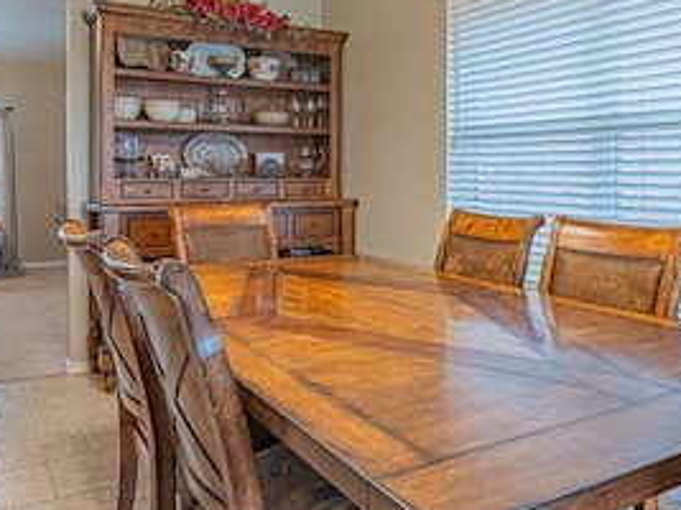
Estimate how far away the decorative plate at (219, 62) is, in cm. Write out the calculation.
Opposite edges: (186, 54), (246, 59)
Real span ≈ 36.6 cm
Span in pixels = √((246 - 186)² + (59 - 54)²) = 60 px
Focal length ≈ 660 px
Distance = focal length × real span / span in pixels = 660 × 36.6 / 60 = 402.6 cm
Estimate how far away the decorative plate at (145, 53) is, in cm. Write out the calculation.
Opposite edges: (115, 49), (166, 56)
Real span ≈ 29.3 cm
Span in pixels = √((166 - 115)² + (56 - 49)²) = 51 px
Distance = focal length × real span / span in pixels = 660 × 29.3 / 51 = 379.2 cm
